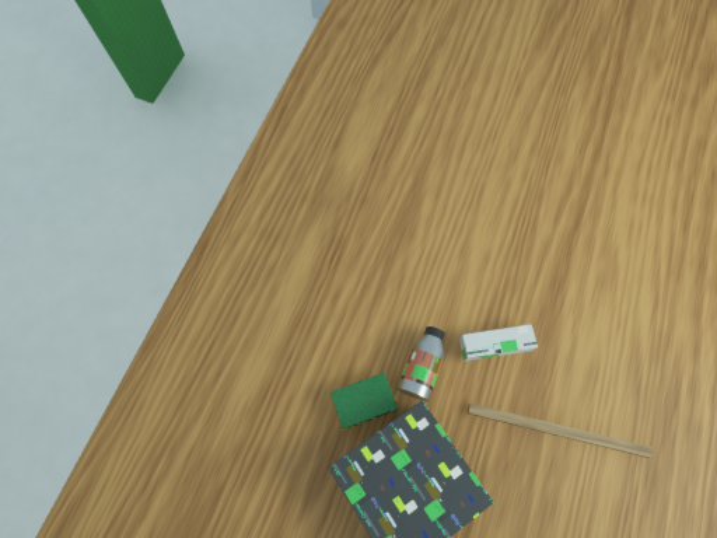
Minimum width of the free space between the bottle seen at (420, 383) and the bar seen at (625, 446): 0.060 m
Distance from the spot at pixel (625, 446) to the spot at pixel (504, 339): 0.223 m
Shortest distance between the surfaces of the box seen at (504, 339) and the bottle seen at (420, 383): 0.026 m
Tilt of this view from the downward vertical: 21°
